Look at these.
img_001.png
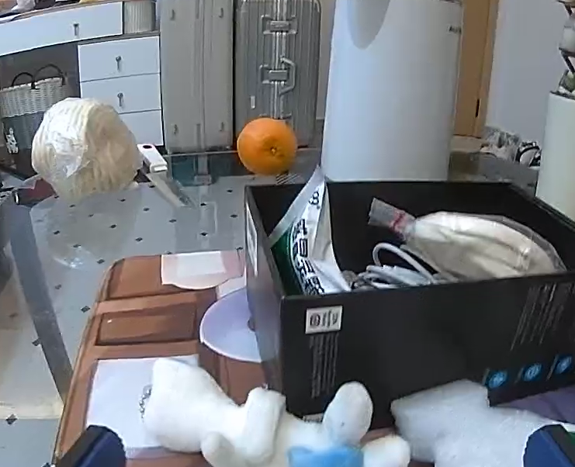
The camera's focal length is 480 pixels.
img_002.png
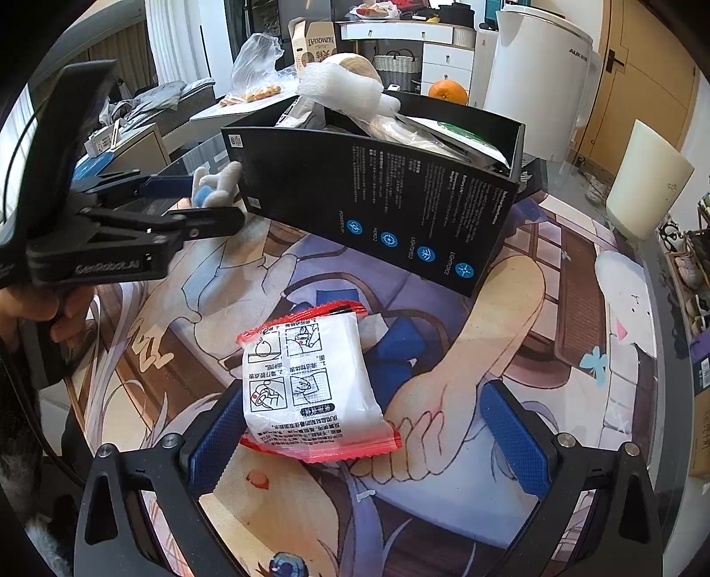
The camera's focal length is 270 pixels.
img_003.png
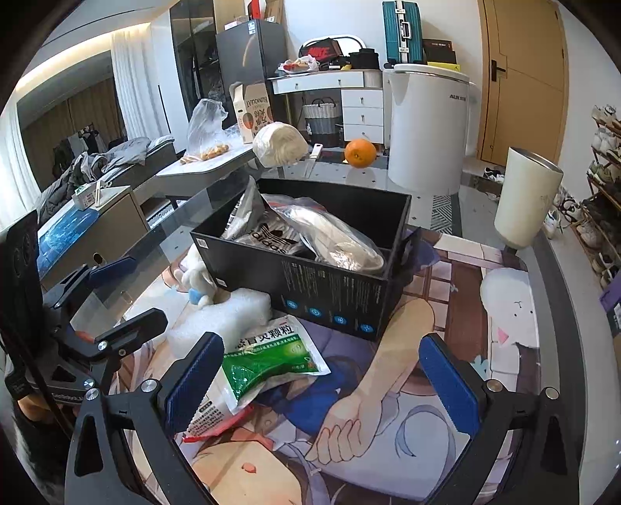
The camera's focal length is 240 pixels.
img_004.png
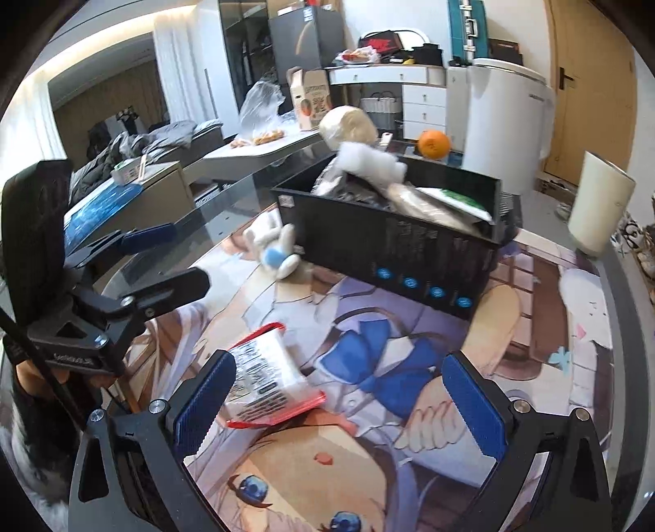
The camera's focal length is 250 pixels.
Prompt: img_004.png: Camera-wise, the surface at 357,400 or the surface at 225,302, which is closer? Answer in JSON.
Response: {"result": "surface at 357,400"}

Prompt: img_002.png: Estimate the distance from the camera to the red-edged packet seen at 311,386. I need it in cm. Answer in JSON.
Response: {"result_cm": 9.4}

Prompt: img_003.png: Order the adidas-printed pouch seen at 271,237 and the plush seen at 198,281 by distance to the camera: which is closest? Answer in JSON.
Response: {"result": "plush"}

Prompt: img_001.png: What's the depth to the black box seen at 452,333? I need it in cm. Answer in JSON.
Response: {"result_cm": 18.0}

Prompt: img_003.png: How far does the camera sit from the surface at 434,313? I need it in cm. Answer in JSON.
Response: {"result_cm": 19.9}

